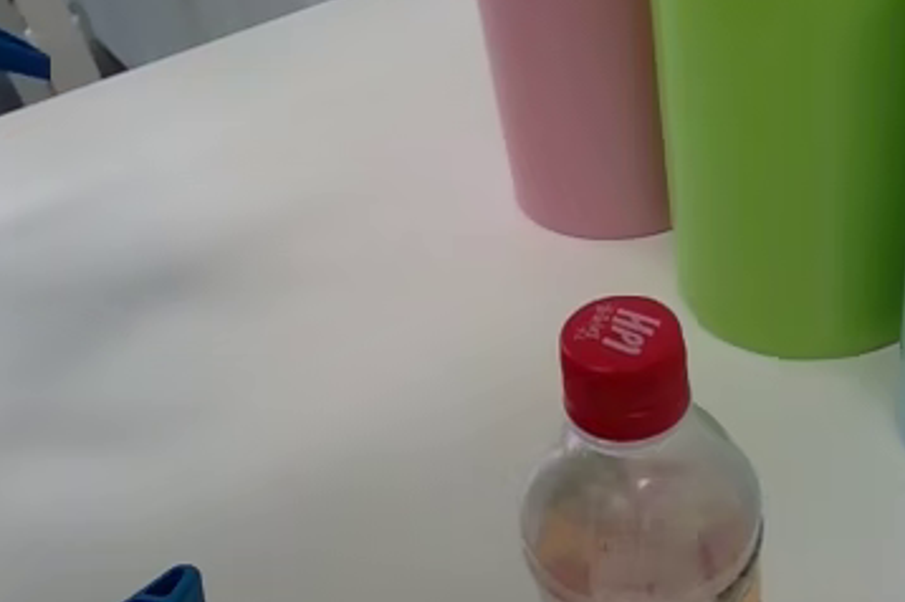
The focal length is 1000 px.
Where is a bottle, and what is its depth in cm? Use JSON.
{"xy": [645, 540], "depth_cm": 24.7}
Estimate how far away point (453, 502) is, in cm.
47.6
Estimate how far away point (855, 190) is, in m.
0.462
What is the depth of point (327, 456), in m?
0.511
